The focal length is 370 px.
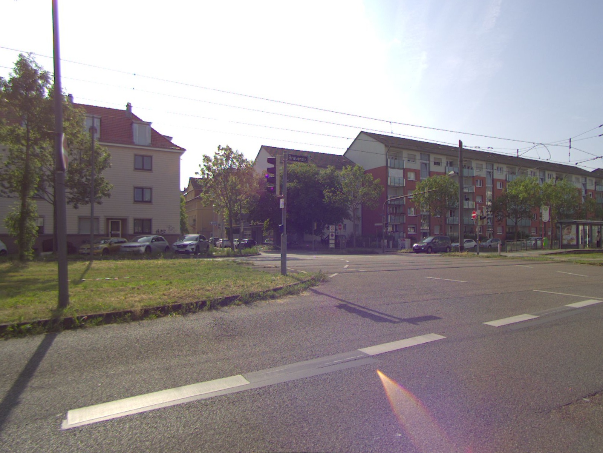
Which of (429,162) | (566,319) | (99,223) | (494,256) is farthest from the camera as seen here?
(429,162)

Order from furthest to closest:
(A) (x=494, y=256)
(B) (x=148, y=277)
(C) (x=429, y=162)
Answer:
(C) (x=429, y=162)
(A) (x=494, y=256)
(B) (x=148, y=277)

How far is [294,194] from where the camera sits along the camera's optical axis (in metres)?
42.7

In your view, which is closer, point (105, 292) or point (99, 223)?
point (105, 292)

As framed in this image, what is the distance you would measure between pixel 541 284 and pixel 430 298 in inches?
190

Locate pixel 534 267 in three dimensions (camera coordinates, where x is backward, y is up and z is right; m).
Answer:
(-15.17, -1.59, 9.50)

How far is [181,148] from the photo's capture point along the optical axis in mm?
37839

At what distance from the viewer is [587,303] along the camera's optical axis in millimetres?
7907

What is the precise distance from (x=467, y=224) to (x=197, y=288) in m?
64.5

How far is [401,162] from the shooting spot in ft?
185

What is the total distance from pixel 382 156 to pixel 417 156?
702cm

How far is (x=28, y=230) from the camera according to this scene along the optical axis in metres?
15.2

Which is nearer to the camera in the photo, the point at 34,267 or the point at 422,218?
the point at 34,267

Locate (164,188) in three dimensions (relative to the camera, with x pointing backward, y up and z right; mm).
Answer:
(-37379, 3723, -13848)

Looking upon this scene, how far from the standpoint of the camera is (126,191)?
117 feet

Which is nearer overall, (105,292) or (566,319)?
(566,319)

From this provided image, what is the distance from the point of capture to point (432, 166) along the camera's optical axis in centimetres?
5974

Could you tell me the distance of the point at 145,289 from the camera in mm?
7592

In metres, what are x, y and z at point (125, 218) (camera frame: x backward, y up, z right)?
(-35.61, 0.77, -16.93)

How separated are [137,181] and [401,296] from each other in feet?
111

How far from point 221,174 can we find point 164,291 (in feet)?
86.7

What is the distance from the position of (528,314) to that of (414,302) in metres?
2.01

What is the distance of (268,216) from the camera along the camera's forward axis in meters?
44.7
